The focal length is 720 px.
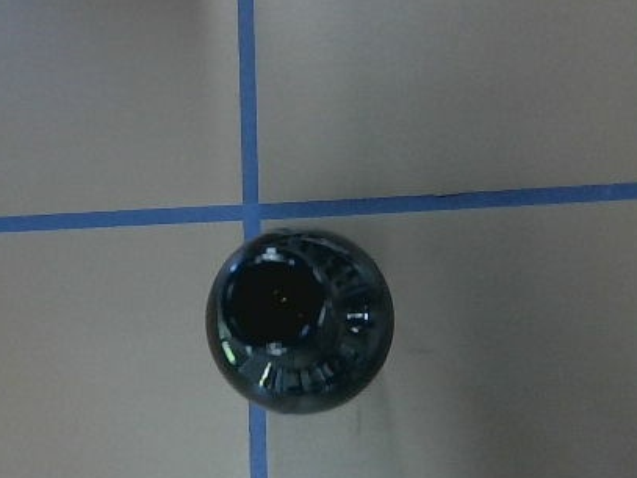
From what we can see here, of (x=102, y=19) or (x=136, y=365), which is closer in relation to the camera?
(x=136, y=365)

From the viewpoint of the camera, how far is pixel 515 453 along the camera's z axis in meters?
0.407

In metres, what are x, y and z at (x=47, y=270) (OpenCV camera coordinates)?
(-0.165, 0.019, 0.435)

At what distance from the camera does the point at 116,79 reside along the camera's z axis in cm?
45.1

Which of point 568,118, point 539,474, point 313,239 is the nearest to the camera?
point 313,239

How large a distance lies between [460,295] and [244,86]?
0.592ft

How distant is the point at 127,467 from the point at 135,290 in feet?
0.343

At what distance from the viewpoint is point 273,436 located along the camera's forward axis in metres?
0.414

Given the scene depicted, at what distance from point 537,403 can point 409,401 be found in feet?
0.236

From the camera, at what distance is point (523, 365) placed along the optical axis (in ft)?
1.359

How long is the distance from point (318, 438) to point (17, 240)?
0.218 metres

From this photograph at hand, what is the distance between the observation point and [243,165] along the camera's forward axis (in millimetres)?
439

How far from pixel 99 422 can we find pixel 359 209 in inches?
7.85

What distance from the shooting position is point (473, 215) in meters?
0.429

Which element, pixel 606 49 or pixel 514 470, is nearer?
pixel 514 470

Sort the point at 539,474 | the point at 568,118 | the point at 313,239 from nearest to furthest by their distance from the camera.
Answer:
the point at 313,239 < the point at 539,474 < the point at 568,118

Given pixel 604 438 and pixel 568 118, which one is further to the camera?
pixel 568 118

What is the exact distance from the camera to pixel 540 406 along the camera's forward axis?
0.410m

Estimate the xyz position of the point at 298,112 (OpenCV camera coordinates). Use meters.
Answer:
(-0.012, -0.076, 0.443)

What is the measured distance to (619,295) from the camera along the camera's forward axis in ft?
1.372

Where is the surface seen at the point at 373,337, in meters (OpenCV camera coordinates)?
(0.020, 0.035, 0.259)

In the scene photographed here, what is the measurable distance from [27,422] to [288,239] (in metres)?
0.252

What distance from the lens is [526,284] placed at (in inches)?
16.58
